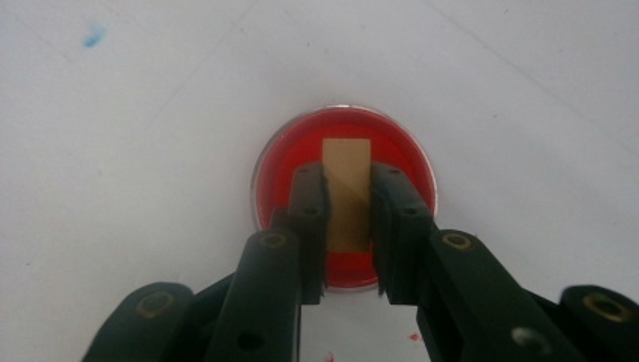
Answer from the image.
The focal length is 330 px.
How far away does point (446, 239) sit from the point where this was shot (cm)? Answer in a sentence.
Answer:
Looking through the camera, point (446, 239) is about 7.3 centimeters away.
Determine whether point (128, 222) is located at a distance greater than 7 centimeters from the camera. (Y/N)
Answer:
Y
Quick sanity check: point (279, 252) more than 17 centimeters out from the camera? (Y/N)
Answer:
N
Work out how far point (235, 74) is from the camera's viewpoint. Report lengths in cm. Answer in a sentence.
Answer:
The distance from the camera to point (235, 74) is 15.5 centimeters.
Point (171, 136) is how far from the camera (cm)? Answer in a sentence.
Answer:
The camera sees point (171, 136) at a depth of 14.8 centimeters.
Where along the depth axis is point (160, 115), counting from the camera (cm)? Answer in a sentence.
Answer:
The distance from the camera to point (160, 115) is 14.9 centimeters.
